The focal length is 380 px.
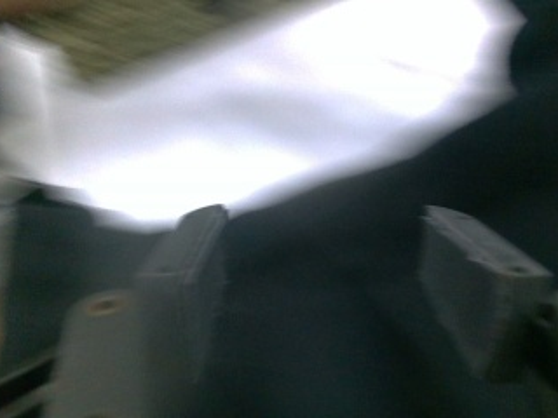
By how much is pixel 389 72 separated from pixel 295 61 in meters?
0.059

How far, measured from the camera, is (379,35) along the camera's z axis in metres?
0.244

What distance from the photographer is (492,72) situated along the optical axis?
21.2cm

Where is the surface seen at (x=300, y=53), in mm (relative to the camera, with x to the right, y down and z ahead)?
(14, -101, 245)

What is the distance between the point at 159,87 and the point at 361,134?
0.445ft

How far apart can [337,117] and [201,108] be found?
8.3cm

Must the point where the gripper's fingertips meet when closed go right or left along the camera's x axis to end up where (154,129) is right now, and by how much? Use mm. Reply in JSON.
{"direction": "left", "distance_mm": 86}

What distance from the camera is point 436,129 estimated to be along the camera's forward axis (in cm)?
19.4

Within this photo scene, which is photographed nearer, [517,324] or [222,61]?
[517,324]

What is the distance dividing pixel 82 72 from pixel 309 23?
157 mm

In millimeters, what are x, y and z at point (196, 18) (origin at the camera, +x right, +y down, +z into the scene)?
(-57, -132, 261)

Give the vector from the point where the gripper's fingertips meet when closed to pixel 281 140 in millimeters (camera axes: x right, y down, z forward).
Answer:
(-10, -44, 95)

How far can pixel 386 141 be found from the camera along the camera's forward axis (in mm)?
195

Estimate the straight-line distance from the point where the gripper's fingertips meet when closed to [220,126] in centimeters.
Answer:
12.9

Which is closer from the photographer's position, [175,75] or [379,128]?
[379,128]

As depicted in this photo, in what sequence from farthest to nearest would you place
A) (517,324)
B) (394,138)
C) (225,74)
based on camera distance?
1. (225,74)
2. (394,138)
3. (517,324)

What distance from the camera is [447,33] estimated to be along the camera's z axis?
0.236 meters

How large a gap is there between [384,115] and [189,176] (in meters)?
0.110

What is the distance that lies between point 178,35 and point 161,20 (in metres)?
0.014

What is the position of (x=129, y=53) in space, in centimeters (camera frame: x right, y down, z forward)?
(-10.1, -10.6, 25.9)

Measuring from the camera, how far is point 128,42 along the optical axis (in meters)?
0.257

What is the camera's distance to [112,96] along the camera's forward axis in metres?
0.249

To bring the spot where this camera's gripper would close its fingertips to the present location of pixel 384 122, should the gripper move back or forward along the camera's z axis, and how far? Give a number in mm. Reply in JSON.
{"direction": "forward", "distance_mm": 90}

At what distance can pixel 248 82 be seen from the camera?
236 millimetres

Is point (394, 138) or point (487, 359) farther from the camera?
point (394, 138)

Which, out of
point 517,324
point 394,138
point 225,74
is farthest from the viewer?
point 225,74

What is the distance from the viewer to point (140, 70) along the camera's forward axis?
0.260 m
